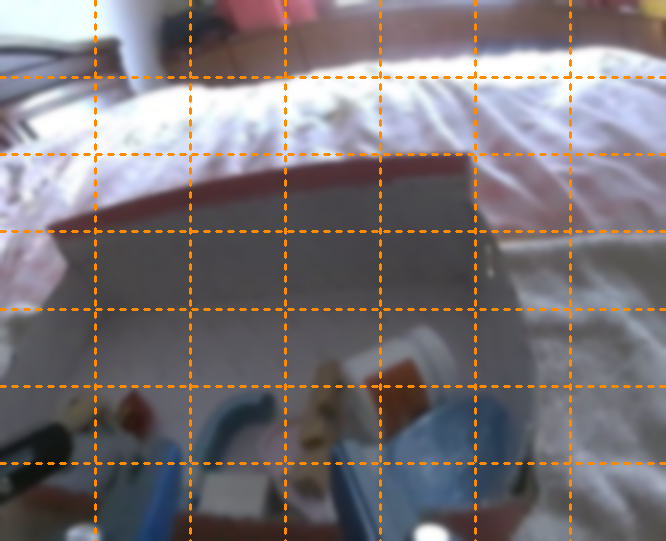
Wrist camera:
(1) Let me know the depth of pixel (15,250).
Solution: 0.519 meters.
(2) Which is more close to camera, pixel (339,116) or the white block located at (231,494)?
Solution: The white block located at (231,494).
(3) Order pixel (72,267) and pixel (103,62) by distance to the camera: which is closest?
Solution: Pixel (72,267).
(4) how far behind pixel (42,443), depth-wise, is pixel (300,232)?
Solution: 0.139 meters.
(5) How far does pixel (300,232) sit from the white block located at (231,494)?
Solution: 0.151 meters.
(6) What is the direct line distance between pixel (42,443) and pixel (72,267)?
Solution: 0.199 meters.
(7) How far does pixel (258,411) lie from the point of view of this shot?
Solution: 0.209 meters.
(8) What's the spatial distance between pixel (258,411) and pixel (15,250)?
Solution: 0.532 meters.
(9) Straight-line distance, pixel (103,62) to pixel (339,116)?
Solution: 1.675 meters.
